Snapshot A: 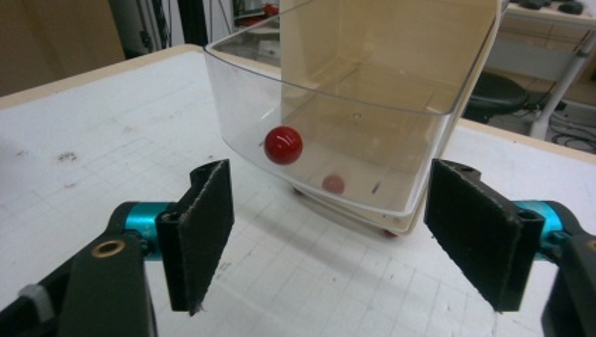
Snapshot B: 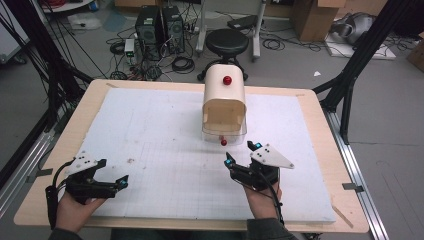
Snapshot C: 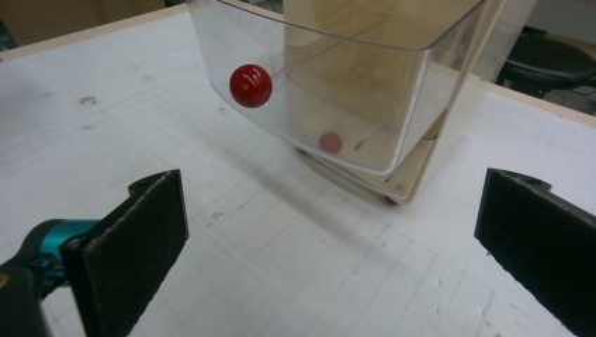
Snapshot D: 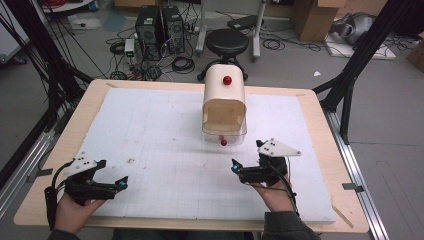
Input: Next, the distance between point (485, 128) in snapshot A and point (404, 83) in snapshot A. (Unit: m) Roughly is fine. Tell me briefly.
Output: Somewhere around 0.19 meters.
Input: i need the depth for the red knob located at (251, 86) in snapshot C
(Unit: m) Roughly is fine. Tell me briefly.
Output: Close to 0.12 meters.
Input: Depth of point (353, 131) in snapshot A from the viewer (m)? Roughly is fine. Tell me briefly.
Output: I'd estimate 0.13 meters.
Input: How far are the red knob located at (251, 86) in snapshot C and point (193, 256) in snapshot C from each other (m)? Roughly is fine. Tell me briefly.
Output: approx 0.14 meters
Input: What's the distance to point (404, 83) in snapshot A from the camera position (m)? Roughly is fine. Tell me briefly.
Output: 0.31 meters from the camera.
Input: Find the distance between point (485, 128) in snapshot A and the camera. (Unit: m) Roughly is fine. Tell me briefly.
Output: Somewhere near 0.42 meters.
